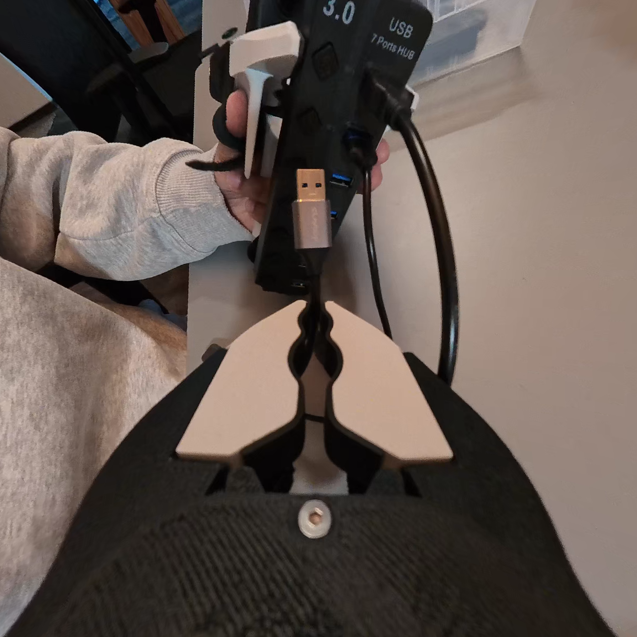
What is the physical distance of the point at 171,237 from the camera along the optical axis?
0.892 ft

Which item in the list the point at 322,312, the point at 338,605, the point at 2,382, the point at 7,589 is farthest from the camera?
the point at 2,382

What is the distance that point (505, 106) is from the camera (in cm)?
26.7

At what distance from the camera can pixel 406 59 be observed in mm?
116

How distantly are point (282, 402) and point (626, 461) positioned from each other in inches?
7.59

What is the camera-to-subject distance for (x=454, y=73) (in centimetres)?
30.5

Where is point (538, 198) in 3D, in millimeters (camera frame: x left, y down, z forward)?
(-168, -92, 223)

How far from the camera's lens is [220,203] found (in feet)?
0.80

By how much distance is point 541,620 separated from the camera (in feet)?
0.13

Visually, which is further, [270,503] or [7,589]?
[7,589]

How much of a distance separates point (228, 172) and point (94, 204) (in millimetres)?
154

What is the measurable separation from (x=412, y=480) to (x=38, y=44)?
1.17 metres

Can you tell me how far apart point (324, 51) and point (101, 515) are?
158 mm

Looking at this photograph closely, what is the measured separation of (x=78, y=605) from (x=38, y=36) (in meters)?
1.17

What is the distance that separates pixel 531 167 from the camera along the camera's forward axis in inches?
9.23

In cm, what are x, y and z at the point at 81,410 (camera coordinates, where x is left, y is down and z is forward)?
(18.5, 7.1, 22.1)

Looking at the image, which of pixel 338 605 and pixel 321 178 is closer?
pixel 338 605

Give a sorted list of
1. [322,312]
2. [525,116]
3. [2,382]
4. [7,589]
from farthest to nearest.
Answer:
[525,116], [2,382], [7,589], [322,312]

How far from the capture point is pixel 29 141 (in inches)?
11.14

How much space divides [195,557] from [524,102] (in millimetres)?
379

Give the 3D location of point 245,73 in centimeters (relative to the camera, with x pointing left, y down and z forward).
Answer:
(3.4, -11.1, 13.1)

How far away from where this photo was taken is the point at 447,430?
7.1 cm

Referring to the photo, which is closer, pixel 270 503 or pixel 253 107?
pixel 270 503
